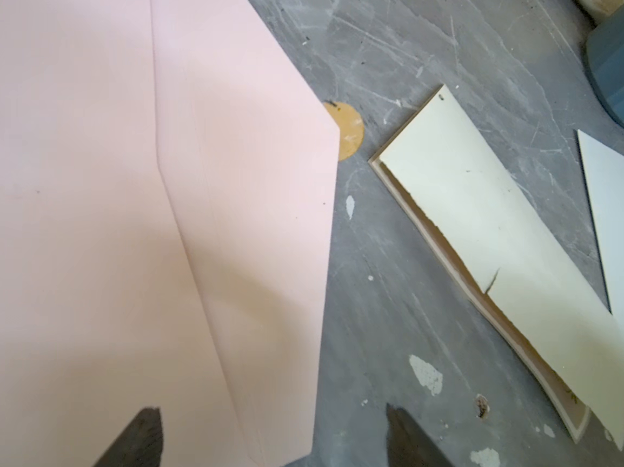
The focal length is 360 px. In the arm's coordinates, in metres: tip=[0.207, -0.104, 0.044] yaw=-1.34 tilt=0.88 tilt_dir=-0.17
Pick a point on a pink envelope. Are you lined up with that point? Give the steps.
Pink envelope: pixel (78, 144)
Where the gripper would land if it went straight down: (223, 409)
Gap right in the picture ≈ -0.057 m
Gap up in the picture ≈ 0.084 m
Picture right, in the arm's axes = (cos(yaw), sin(yaw)) = (cos(-1.34), sin(-1.34)) = (0.229, -0.973)
Picture up, in the arm's axes = (-sin(yaw), cos(yaw)) = (0.973, 0.229)
Move = gap right · picture right + gap up · picture up = -0.057 · (0.229, -0.973) + 0.084 · (0.973, 0.229) = (0.069, 0.075) m
Target = tip + move = (0.207, -0.104) + (0.069, 0.075) = (0.276, -0.029) m
Length of the move = √(0.069² + 0.075²) = 0.102 m
Lined up (within 0.02 m)? 0.102 ≥ 0.02, so no
